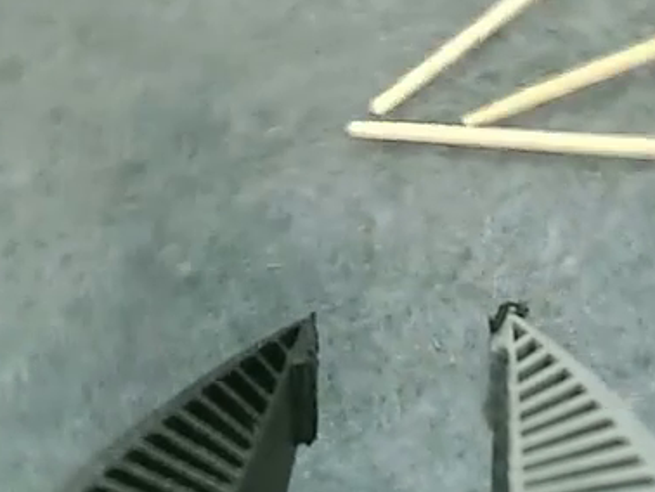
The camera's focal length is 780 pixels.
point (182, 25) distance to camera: 12 inches
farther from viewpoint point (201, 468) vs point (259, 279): point (259, 279)
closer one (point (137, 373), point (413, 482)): point (413, 482)
